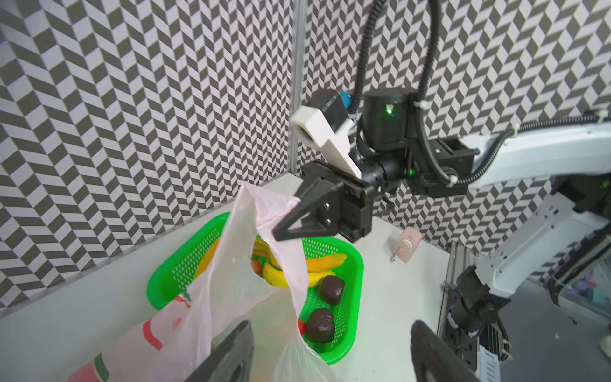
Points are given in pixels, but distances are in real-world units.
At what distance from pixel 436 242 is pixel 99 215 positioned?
95.8 cm

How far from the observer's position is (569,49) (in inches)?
17.86

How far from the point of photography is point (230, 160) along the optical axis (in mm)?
700

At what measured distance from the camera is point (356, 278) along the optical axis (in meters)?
0.451

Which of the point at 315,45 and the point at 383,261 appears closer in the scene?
the point at 383,261

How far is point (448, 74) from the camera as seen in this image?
22.52 inches

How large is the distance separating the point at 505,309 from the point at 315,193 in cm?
65.0

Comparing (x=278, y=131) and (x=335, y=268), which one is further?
(x=278, y=131)

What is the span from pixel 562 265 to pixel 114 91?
1167 mm

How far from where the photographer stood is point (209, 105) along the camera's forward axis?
0.575 m

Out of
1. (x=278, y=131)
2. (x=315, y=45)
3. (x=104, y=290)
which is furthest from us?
(x=278, y=131)

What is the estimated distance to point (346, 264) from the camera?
1.650ft

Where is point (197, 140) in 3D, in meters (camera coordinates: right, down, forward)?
(-0.359, -0.172, 0.586)

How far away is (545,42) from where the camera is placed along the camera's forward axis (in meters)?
0.467

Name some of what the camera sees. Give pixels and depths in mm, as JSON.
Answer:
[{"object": "pink pump bottle", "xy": [406, 244], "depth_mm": 605}, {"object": "green basket", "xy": [350, 264], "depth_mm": 494}]

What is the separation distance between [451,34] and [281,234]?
0.642 metres

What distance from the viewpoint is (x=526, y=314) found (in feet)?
1.874

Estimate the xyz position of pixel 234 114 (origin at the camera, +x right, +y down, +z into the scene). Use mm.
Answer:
(-284, -265, 649)
